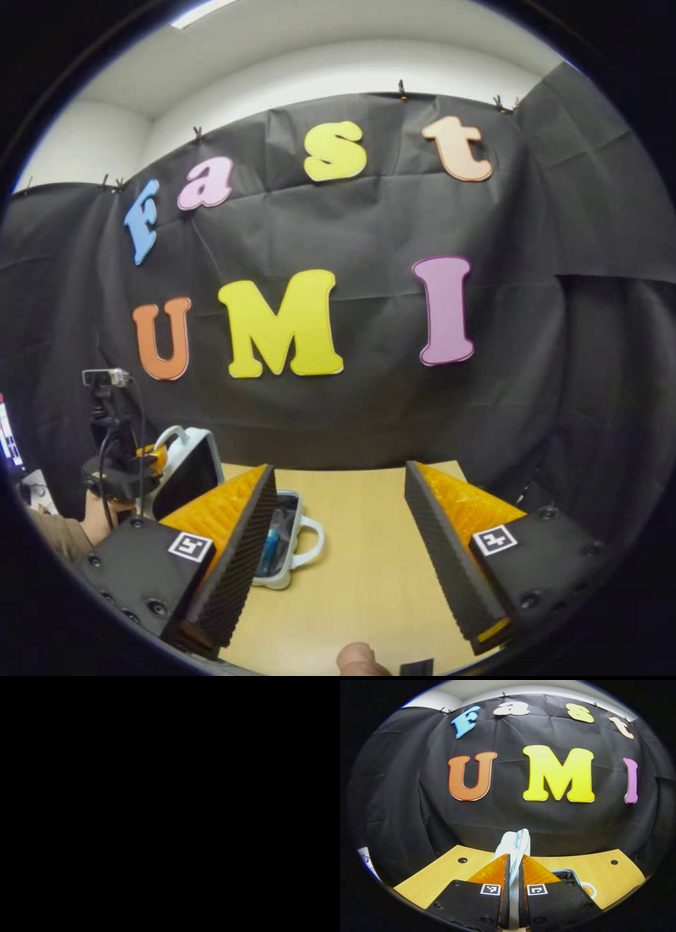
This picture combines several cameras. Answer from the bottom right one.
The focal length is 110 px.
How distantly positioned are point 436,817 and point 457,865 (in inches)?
14.30

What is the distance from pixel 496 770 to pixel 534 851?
48.5 cm

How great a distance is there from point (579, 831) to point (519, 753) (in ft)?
1.630

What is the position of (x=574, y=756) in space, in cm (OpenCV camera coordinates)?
(29.2, -25.4, 38.1)

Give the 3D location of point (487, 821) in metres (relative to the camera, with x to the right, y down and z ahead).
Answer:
(-0.101, 0.088, 0.532)

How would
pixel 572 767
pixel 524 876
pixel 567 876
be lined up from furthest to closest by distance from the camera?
1. pixel 572 767
2. pixel 567 876
3. pixel 524 876

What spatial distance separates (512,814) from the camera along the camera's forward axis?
495 millimetres

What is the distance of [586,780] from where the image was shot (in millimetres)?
381

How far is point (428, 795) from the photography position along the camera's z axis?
1.819 ft

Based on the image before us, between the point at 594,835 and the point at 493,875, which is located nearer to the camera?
the point at 493,875

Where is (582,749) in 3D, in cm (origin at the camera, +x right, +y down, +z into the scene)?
(33.5, -30.1, 36.6)

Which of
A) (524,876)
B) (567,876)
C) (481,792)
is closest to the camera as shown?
(524,876)

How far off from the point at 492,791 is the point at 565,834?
1.336 ft

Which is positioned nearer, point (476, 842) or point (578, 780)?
point (578, 780)

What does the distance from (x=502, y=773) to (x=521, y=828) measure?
0.296 metres

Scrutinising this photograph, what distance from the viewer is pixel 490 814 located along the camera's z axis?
20.56 inches

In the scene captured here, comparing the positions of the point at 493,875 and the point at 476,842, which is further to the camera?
the point at 476,842

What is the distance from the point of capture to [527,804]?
1.538 feet

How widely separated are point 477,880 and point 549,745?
54.8 centimetres

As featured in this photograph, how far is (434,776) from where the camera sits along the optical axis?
543mm

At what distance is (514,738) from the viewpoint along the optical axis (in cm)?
44.2

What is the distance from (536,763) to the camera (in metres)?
0.430

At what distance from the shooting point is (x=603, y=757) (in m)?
0.339
